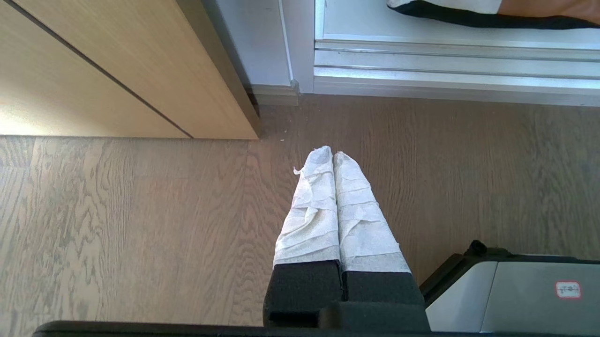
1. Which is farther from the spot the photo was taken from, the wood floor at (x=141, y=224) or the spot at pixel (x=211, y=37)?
The wood floor at (x=141, y=224)
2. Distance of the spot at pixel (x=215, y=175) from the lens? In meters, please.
Roughly 0.722 m
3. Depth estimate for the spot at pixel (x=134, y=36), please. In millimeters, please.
Roughly 331 mm
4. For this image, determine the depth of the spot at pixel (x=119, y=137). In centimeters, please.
Roughly 72.9 cm
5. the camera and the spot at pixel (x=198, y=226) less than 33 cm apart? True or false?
False
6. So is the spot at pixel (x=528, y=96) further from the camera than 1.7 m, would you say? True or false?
False
